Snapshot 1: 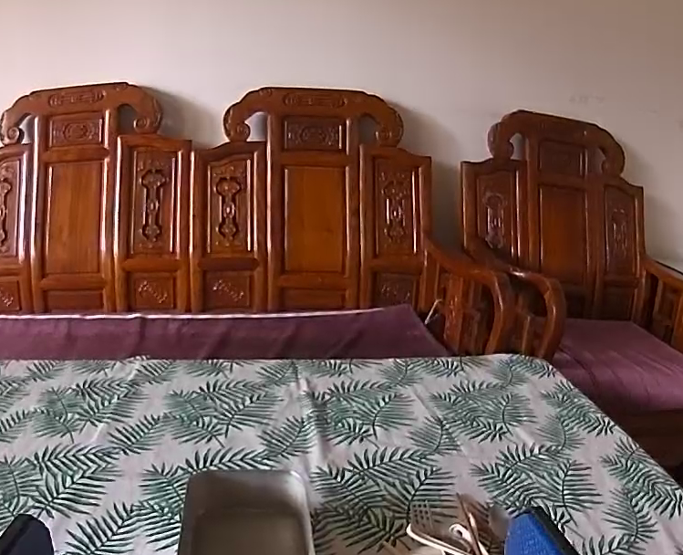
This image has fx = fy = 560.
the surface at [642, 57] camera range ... 5.7 ft
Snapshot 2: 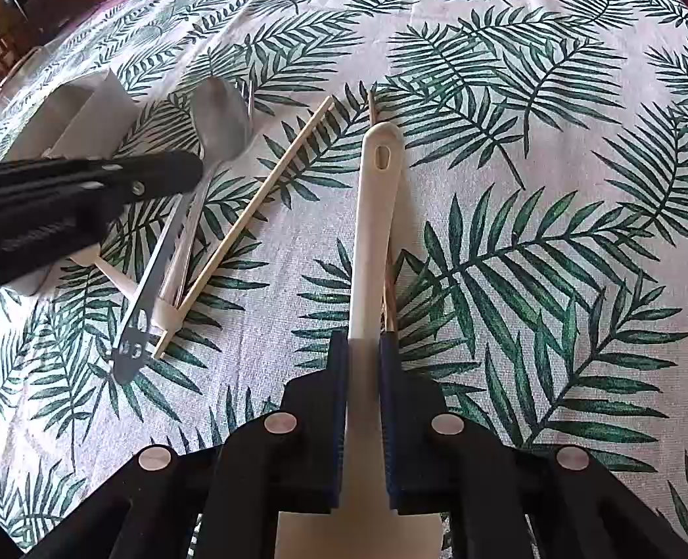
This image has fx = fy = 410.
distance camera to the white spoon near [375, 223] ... 0.5 ft
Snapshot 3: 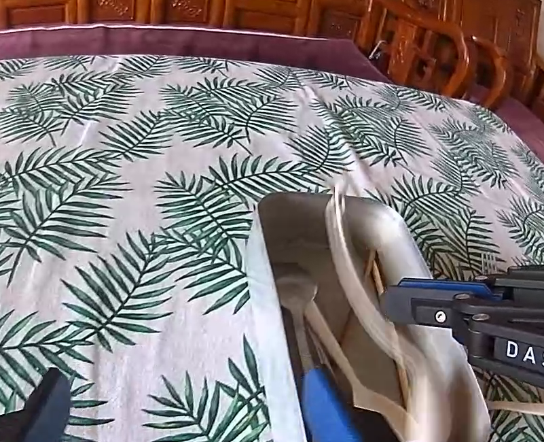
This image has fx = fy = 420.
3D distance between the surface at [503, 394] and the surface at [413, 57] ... 3.1 ft
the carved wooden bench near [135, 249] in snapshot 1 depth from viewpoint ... 5.1 ft
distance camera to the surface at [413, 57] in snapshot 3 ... 3.3 ft
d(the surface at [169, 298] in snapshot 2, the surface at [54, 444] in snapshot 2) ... 0.4 ft
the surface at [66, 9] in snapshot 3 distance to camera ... 3.4 ft
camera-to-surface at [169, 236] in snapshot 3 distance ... 1.1 ft
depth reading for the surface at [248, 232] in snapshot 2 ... 0.7 ft
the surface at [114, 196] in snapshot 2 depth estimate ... 0.4 ft
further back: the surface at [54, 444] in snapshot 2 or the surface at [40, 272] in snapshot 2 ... The surface at [40, 272] in snapshot 2
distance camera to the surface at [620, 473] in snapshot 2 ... 0.4 ft
